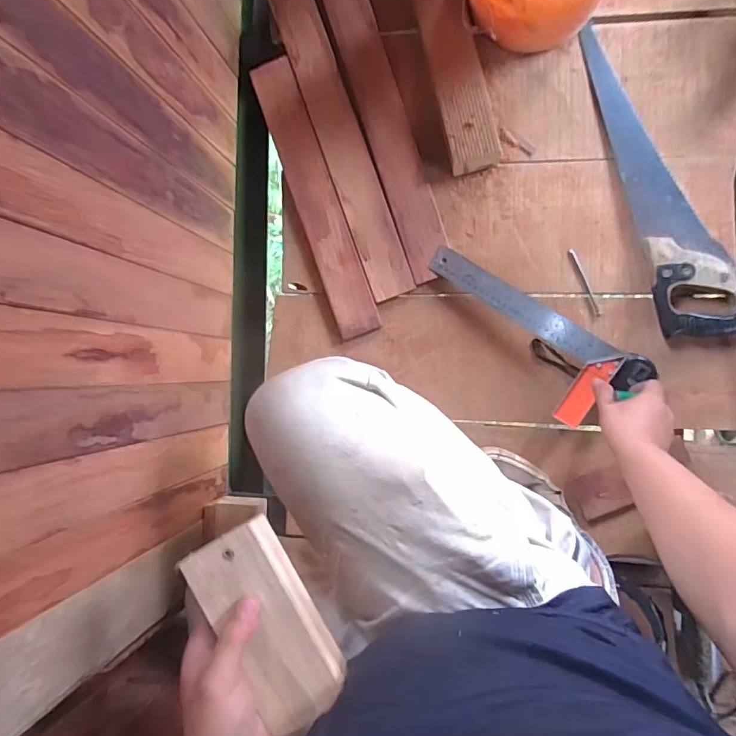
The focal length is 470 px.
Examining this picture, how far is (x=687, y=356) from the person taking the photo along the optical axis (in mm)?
642

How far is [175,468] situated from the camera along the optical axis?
2.047 feet

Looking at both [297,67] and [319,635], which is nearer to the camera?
[319,635]

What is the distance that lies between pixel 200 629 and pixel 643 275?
0.684 metres

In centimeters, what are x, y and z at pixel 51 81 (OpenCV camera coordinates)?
(-26.8, -24.2, 43.7)

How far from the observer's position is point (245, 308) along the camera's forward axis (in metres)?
0.911

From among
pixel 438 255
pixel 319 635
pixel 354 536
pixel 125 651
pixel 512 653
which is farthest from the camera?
pixel 438 255

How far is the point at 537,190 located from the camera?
0.693m

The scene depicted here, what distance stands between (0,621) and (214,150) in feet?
1.968

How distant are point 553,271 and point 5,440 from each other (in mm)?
666

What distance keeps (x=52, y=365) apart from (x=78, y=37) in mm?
300

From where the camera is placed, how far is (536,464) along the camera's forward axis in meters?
0.679

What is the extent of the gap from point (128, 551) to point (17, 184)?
372 millimetres

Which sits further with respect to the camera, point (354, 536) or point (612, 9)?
point (612, 9)

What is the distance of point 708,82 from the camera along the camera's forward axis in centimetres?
65.4

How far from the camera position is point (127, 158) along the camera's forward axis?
1.751 ft

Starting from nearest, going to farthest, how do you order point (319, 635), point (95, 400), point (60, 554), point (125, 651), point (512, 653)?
point (512, 653)
point (319, 635)
point (60, 554)
point (95, 400)
point (125, 651)

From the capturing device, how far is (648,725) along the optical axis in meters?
0.183

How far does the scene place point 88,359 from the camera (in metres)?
0.476

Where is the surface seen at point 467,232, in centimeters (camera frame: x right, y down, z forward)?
(15.1, -20.0, 70.8)

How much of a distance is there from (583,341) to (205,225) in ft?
1.797

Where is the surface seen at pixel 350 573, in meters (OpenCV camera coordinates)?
(-0.015, 0.183, 0.409)

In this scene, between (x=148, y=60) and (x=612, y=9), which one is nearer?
(x=148, y=60)
